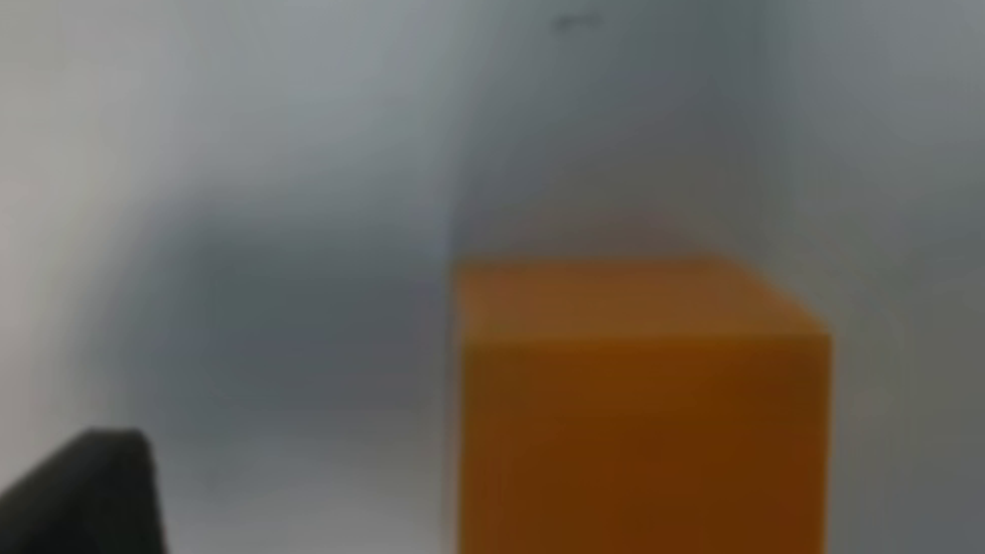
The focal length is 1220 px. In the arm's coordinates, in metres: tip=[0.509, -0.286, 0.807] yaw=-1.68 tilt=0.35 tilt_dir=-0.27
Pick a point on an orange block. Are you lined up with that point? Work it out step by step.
Orange block: at (647, 397)
Where the gripper would land: (569, 458)
Error right in the image ≈ 0.008 m
Error up in the image ≈ 0.007 m
Image right, in the arm's axes = (cos(yaw), sin(yaw)) = (cos(-1.68), sin(-1.68)) = (-0.109, -0.994)
Image up, in the arm's axes = (-sin(yaw), cos(yaw)) = (0.994, -0.109)
Move = error right × image right + error up × image up = 0.008 × (-0.109, -0.994) + 0.007 × (0.994, -0.109) = (0.006, -0.009) m
Goal = tip + move = (0.509, -0.286) + (0.006, -0.009) = (0.515, -0.295) m
Length of the move = √(0.006² + (-0.009)²) = 0.011 m
Lined up (within 0.02 m)? 0.011 < 0.02, so yes
